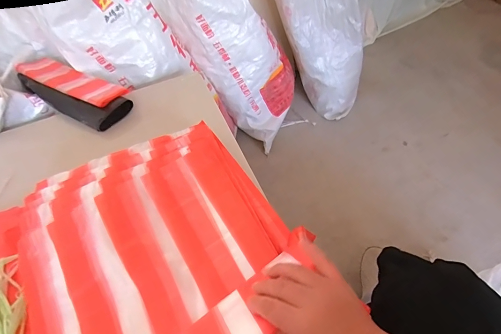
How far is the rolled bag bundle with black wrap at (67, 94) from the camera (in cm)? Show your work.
Endpoints: (16, 67), (129, 112)
True size ≈ 27.9 cm
Apparent size = √((129 − 16)² + (112 − 67)²) = 122 px
Focal length ≈ 310 px
Distance from the camera = focal length × true size ÷ apparent size = 310 × 27.9 ÷ 122 = 70.9 cm
